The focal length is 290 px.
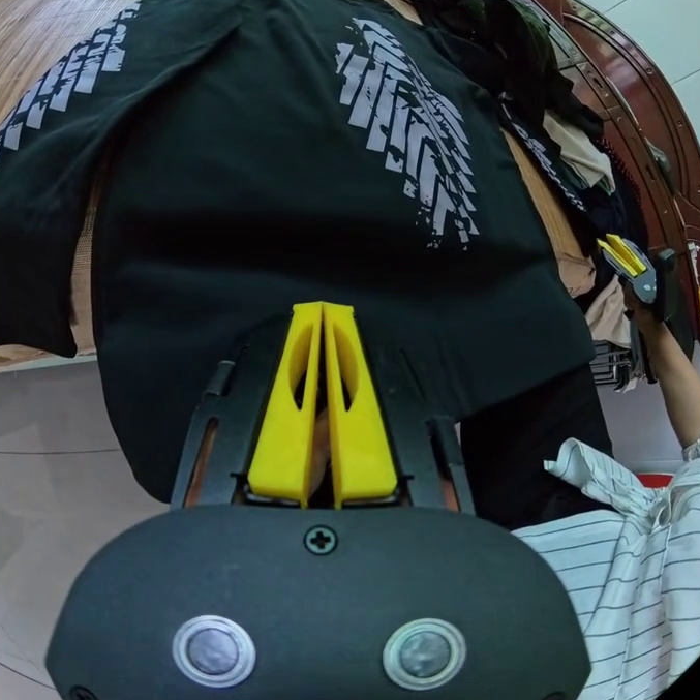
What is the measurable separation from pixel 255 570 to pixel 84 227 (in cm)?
19.6

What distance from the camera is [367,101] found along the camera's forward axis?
0.785 feet

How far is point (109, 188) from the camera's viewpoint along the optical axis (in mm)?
122

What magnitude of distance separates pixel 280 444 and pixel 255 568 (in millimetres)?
32

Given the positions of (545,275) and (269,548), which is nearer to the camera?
(269,548)

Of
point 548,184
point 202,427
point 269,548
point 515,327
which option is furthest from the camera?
point 548,184

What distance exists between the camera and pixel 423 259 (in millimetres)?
257

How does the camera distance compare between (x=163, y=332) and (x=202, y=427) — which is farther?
(x=163, y=332)

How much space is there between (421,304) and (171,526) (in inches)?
9.91

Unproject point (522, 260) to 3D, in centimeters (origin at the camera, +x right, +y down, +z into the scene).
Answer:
(23.7, -11.4, 34.8)

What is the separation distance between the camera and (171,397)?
14.7 cm

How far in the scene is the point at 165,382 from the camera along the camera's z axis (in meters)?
0.147

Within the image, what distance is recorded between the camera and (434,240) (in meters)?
0.257

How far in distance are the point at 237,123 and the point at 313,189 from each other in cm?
8.1

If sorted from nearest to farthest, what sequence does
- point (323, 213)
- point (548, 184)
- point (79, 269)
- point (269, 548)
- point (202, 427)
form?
point (269, 548) → point (202, 427) → point (79, 269) → point (323, 213) → point (548, 184)

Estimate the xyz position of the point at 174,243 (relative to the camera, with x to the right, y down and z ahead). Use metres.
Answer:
(-0.106, -0.063, 0.149)

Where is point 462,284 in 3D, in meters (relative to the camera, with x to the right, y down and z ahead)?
(0.120, -0.066, 0.293)

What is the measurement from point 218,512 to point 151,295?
5.71 inches

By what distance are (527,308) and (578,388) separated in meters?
0.124

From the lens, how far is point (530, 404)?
1.073 feet

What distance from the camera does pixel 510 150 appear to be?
402 mm

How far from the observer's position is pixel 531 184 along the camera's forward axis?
43.2cm

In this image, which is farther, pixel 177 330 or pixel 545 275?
pixel 545 275
